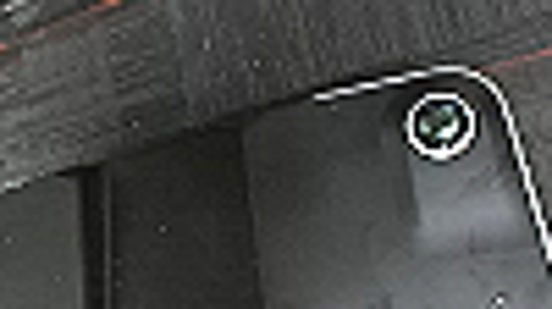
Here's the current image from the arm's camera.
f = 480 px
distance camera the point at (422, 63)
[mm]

Estimated at 692 mm.

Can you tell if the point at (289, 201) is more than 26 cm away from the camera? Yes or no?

yes

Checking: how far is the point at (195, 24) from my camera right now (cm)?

Maybe 79.1 cm.

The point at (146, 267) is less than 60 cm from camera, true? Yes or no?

yes

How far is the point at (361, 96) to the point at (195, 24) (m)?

Estimated: 0.437 m.

